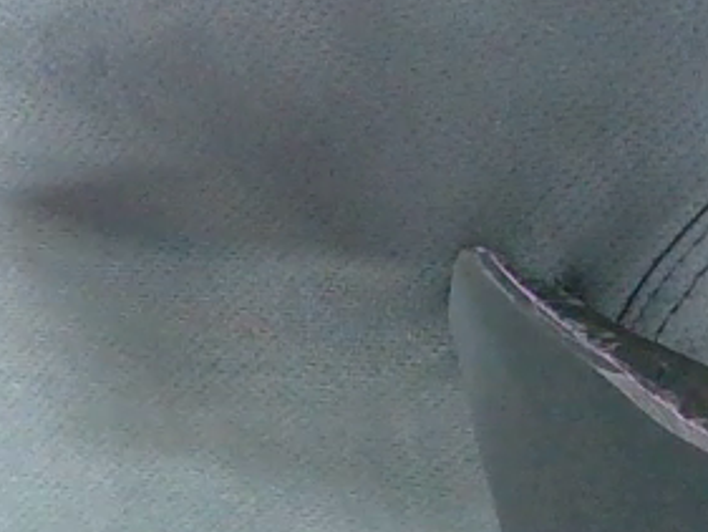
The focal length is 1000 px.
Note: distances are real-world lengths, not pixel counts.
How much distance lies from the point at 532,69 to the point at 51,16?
71 mm

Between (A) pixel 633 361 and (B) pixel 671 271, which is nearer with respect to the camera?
(A) pixel 633 361

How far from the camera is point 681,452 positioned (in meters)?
0.09

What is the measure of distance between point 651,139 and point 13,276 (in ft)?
0.34

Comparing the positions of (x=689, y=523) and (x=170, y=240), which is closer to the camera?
(x=689, y=523)

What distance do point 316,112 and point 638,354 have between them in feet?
0.20

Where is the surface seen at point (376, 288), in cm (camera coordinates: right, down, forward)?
(0.3, 0.3, 15.8)

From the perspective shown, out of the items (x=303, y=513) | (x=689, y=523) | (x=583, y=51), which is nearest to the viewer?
(x=689, y=523)

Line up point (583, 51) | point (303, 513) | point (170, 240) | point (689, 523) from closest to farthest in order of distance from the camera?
point (689, 523)
point (583, 51)
point (170, 240)
point (303, 513)

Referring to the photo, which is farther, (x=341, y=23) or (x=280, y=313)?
(x=280, y=313)

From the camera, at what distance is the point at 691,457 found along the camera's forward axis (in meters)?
0.09

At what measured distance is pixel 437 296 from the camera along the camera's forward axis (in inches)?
6.17

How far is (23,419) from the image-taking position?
182 millimetres

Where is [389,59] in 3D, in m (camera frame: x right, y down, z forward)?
(0.005, -0.029, 0.140)

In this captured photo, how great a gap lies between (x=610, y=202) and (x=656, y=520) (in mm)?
61

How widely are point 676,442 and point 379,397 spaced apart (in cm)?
8.3

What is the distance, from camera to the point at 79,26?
5.70 inches

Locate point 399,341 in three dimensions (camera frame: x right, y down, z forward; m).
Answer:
(0.007, 0.011, 0.162)

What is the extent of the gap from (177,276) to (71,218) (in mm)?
20

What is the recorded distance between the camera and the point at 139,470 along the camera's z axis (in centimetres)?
18.3

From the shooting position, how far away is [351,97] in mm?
144

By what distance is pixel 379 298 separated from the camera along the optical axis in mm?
159

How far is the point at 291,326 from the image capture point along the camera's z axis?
16.4cm
